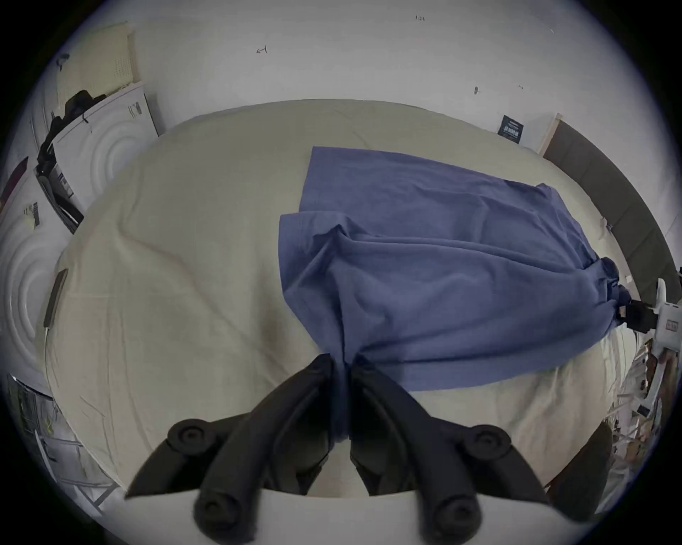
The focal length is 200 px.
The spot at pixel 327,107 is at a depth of 517 mm.
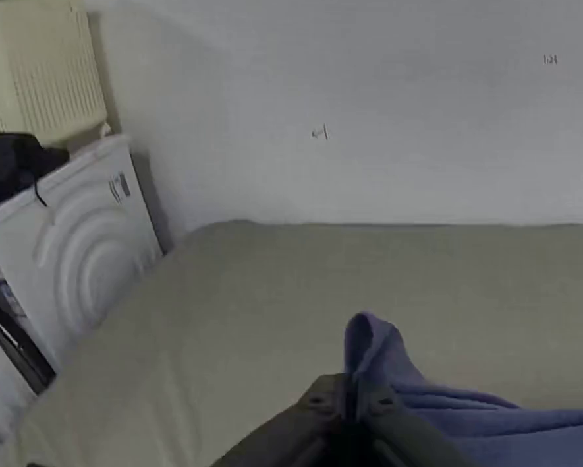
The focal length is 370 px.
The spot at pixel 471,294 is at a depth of 728 mm.
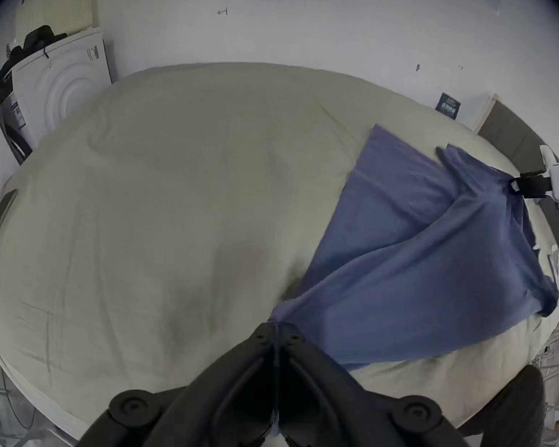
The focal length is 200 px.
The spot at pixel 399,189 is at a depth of 250 mm.
